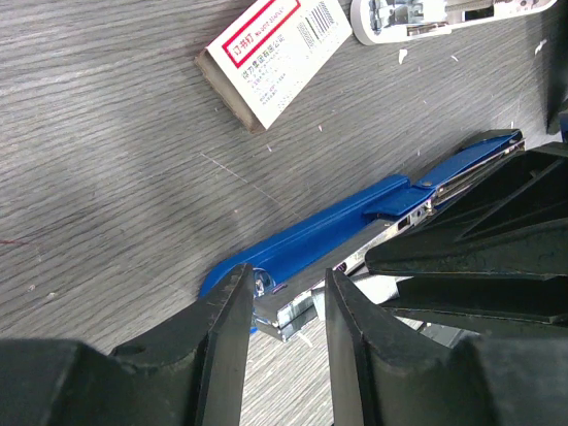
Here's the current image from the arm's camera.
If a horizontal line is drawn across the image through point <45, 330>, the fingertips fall above it.
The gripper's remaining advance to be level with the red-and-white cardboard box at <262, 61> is 67 mm.
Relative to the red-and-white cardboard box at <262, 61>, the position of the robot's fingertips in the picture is lower.
